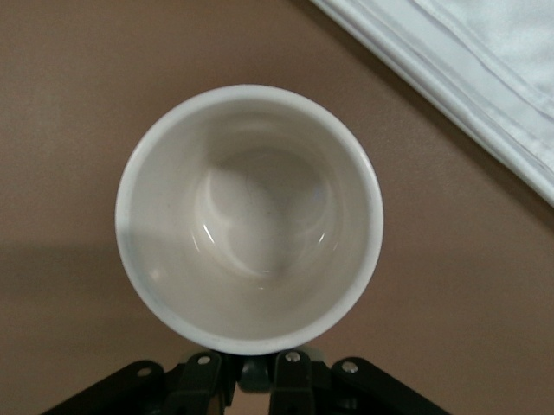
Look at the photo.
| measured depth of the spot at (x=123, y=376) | 106 mm |
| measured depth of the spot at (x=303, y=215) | 176 mm |
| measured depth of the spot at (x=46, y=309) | 198 mm |
